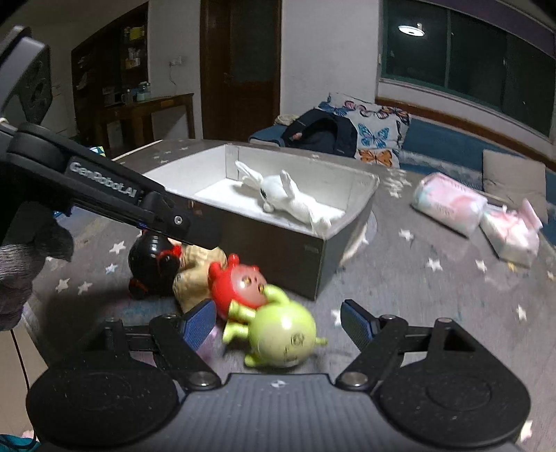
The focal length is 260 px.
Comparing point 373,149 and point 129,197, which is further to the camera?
point 373,149

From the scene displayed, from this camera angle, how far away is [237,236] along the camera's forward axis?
0.832 ft

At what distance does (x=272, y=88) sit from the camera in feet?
6.618

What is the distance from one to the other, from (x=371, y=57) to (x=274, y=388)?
2083mm

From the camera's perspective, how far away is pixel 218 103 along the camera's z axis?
2240mm

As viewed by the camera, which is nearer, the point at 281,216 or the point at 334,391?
the point at 334,391

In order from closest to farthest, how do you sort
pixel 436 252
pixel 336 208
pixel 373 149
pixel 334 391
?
pixel 334 391, pixel 436 252, pixel 336 208, pixel 373 149

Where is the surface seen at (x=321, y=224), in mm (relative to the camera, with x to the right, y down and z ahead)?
(50, -18, 289)

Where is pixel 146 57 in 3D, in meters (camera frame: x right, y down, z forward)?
(-1.496, -2.089, 2.099)

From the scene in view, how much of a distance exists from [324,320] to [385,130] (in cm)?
154.8

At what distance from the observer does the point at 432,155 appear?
4.941 ft

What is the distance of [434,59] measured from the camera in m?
1.601

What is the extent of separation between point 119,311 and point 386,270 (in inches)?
11.23

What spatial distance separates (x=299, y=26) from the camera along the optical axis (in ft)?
4.895

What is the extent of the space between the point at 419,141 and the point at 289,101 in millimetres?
1053

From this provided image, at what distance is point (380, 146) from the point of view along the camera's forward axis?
143.3cm

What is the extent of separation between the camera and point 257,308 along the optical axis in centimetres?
18.7

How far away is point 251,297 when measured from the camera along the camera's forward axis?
187 mm

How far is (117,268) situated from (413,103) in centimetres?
239.6

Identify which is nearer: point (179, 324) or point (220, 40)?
point (179, 324)

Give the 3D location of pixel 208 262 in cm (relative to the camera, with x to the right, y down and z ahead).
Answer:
(-6.5, 2.0, 23.5)

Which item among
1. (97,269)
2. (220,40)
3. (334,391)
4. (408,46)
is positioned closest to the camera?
(334,391)

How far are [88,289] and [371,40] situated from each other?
6.892 ft
